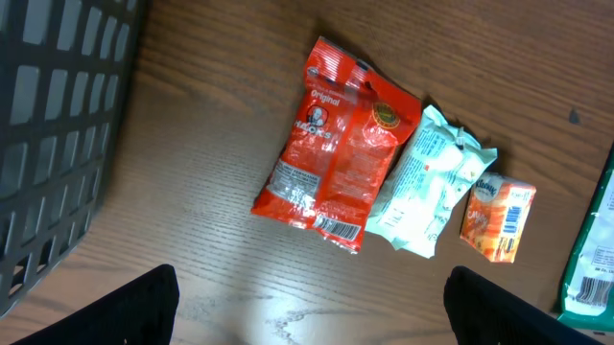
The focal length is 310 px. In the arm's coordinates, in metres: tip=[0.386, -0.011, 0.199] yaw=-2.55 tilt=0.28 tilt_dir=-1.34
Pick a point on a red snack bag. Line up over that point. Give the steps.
Red snack bag: at (359, 114)
Going straight down, the gripper lands at: (287, 172)
Error right in the image ≈ 0.060 m
Error up in the image ≈ 0.049 m
Image right, in the arm's axes = (cos(yaw), sin(yaw)) = (cos(-2.55), sin(-2.55)) = (-0.830, -0.558)
Image up, in the arm's axes = (-sin(yaw), cos(yaw)) = (0.558, -0.830)
Move = error right × image right + error up × image up = 0.060 × (-0.830, -0.558) + 0.049 × (0.558, -0.830) = (-0.022, -0.074) m
Target = tip + move = (0.386, -0.011) + (-0.022, -0.074) = (0.364, -0.085) m
Length of the move = √((-0.022)² + (-0.074)²) = 0.077 m
Lined up before moving (within 0.02 m)? 0.077 ≥ 0.02, so no
